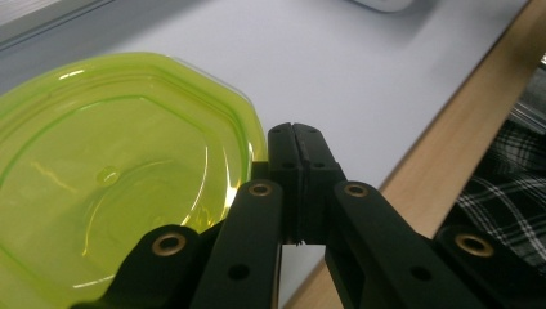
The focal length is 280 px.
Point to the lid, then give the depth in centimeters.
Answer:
[121,174], 14.8 centimeters

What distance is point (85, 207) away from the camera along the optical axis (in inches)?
5.24

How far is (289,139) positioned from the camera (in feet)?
0.367

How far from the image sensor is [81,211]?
0.431ft

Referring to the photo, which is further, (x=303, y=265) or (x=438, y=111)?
(x=438, y=111)

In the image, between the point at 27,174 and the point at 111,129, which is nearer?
the point at 27,174

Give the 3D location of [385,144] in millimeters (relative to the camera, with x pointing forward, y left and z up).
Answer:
(188, -76, 7)

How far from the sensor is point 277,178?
8.8 centimetres

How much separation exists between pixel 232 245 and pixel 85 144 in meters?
0.139

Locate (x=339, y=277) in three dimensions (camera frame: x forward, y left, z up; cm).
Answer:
(7.5, -1.8, -3.3)

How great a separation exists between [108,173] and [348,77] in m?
0.172

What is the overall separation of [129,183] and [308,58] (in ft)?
0.504

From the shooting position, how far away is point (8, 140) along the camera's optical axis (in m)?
0.147

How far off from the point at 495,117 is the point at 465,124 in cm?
3.1

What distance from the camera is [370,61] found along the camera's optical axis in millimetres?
223

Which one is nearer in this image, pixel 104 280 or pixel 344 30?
pixel 104 280

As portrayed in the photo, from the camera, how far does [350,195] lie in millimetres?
76

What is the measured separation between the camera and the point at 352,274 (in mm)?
71
